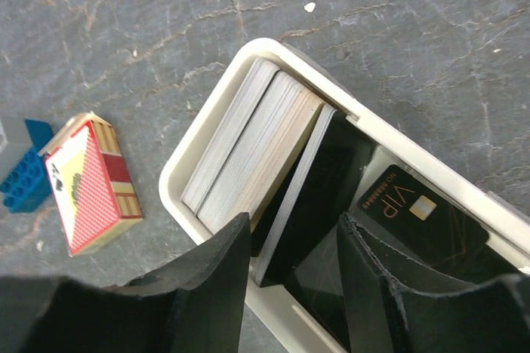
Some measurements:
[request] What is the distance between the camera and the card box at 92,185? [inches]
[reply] ~10.0 inches
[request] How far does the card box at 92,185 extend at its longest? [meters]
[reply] ~0.106 meters
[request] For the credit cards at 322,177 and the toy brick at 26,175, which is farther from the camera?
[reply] The toy brick
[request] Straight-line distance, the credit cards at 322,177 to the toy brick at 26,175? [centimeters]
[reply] ~29.3 centimeters
